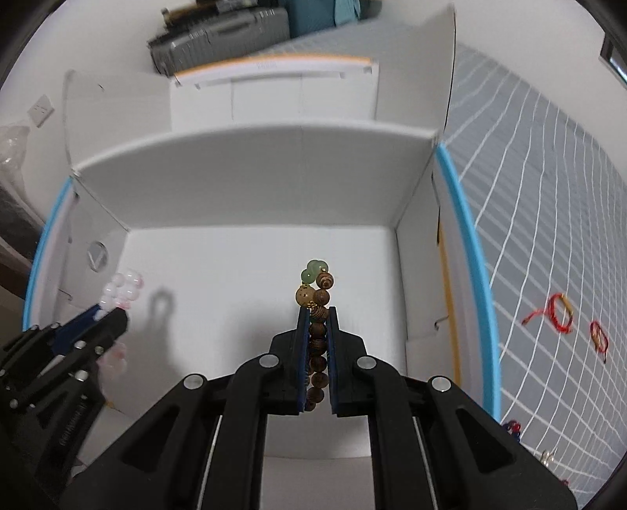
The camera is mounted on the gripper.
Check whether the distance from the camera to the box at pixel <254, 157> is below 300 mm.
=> yes
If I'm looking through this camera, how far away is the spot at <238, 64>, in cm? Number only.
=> 27
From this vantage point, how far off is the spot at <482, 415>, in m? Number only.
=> 0.04
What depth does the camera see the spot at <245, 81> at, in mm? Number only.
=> 290
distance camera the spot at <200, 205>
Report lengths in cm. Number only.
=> 21
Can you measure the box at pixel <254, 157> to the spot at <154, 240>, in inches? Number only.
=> 7
